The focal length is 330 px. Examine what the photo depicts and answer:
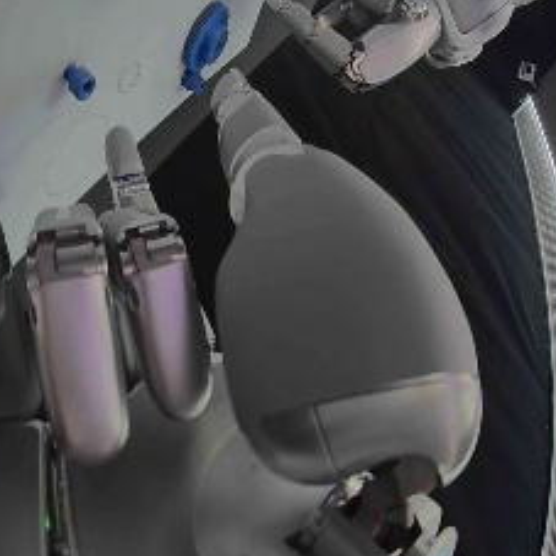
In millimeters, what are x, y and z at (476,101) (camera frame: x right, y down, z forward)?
(1547, -961, 2115)

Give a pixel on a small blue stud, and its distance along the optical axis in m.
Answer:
(79, 84), 0.125 m

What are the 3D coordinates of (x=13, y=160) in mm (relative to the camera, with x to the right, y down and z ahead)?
(-144, -44, 136)

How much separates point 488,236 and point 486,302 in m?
0.339

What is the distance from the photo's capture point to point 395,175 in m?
1.252

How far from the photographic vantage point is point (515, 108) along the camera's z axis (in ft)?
7.493

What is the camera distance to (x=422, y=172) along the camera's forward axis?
136.4 centimetres

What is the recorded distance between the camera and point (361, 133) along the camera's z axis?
1.238m

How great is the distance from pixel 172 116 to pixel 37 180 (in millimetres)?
188

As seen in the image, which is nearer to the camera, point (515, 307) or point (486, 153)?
point (515, 307)

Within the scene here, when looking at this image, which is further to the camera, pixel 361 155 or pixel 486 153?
pixel 486 153

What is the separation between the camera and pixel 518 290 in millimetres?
1467

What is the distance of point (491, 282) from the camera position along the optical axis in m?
1.365

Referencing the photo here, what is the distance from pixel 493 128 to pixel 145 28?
8.729ft

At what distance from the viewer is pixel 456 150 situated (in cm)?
161.9

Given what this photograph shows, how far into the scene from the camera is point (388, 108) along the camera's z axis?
141.4cm

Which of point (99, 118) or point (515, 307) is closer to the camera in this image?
point (99, 118)

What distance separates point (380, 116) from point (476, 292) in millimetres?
737
